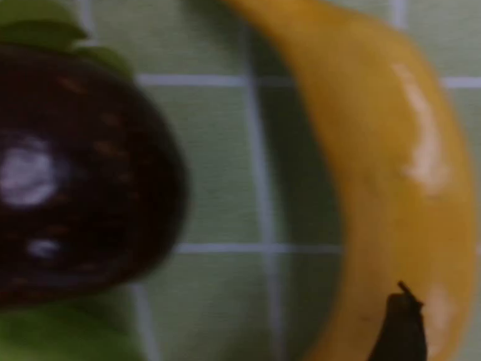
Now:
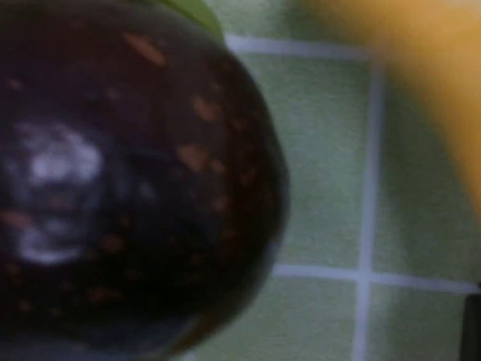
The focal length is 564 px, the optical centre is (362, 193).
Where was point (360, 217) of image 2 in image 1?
[258, 202]
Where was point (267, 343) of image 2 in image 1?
[202, 305]
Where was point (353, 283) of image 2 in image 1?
[260, 254]
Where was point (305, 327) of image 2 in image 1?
[229, 290]
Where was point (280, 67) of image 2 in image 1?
[190, 99]
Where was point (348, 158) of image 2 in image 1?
[244, 160]
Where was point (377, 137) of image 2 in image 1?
[263, 143]
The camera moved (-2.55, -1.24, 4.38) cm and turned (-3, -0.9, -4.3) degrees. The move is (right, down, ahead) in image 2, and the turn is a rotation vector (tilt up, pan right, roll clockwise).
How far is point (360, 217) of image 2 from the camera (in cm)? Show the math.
In image 1: (258, 202)
Lens distortion: small
Corrected for the turn = (258, 202) rotated by (3, 0.9, 4.3) degrees = (268, 165)
Shift in x = 268 - 360 = -92 px
Pixels from centre = 268 - 362 = -94 px
Depth = (focal length × move right - pixels from centre × move ahead) / shift = (564 × (-2.55) - (-94) × 4.38) / (-92) = (-1438.2 - (-411.72)) / (-92) = -1026.48 / (-92) = 11.2 cm
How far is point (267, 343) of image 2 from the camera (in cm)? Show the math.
In image 1: (202, 305)
Lens distortion: small
Corrected for the turn = (202, 305) rotated by (3, 0.9, 4.3) degrees = (206, 262)
Shift in y = 262 - 343 = -81 px
Pixels from centre = 262 - 193 = 69 px
Depth = (focal length × move down - pixels from centre × move ahead) / shift = (564 × (-1.24) - 69 × 4.38) / (-81) = (-699.36 - 302.22) / (-81) = -1001.58 / (-81) = 12.4 cm
